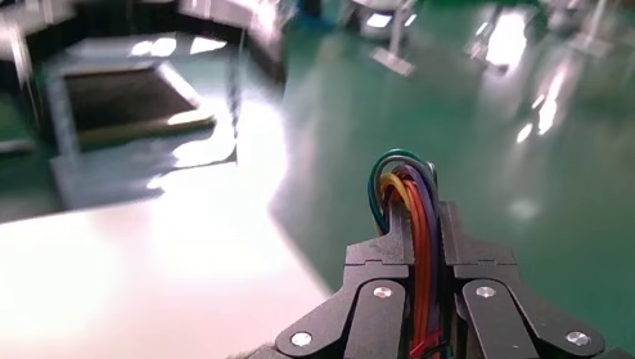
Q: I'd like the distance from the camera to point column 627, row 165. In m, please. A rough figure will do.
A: 2.6 m.
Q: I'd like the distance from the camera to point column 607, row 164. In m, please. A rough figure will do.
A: 2.6 m.
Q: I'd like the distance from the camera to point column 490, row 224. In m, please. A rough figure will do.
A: 2.2 m.
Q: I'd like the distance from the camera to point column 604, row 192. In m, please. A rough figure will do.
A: 2.4 m.
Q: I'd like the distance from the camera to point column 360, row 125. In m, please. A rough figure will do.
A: 2.9 m.
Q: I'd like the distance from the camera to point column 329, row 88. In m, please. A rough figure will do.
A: 3.3 m.
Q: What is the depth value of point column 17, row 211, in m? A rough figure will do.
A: 2.1 m.
